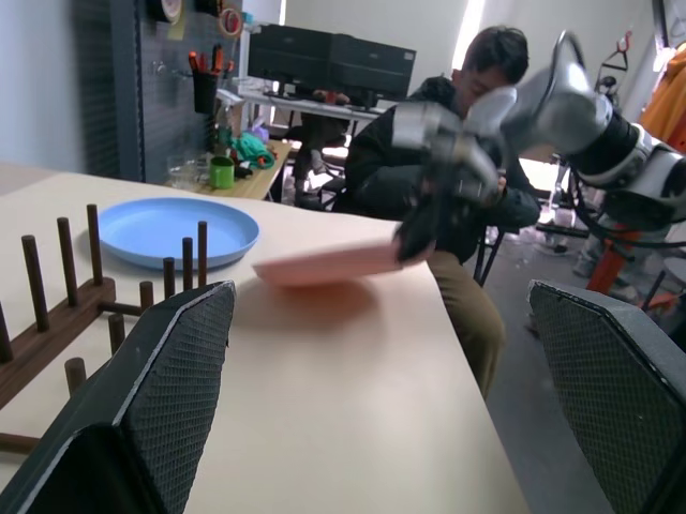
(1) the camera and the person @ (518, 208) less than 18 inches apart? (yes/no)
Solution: No
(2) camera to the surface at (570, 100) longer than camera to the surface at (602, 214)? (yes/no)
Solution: No
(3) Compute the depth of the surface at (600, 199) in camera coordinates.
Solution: 17.5 inches
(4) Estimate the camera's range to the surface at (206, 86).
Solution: 51.3 inches
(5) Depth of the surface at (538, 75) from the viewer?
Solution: 15.1 inches
